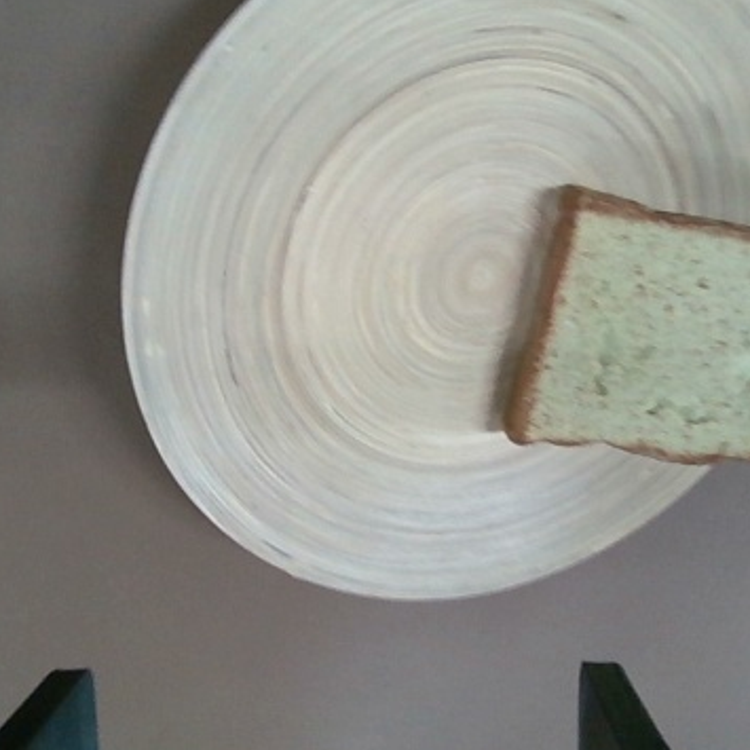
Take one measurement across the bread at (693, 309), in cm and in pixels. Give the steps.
Physical size ≈ 11.1 cm
Edge pixels: (659, 456), (715, 220)
Size in pixels = √((715 − 659)² + (456 − 220)²) = 243 px
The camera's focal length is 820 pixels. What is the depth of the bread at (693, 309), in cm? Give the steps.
Depth = focal length × physical size / size in pixels = 820 × 11.1 / 243 = 37.5 cm
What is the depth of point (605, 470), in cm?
40.9
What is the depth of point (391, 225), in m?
0.331
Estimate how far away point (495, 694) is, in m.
0.502
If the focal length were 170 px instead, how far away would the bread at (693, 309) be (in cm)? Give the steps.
Depth = focal length × physical size / size in pixels = 170 × 11.1 / 243 = 7.8 cm
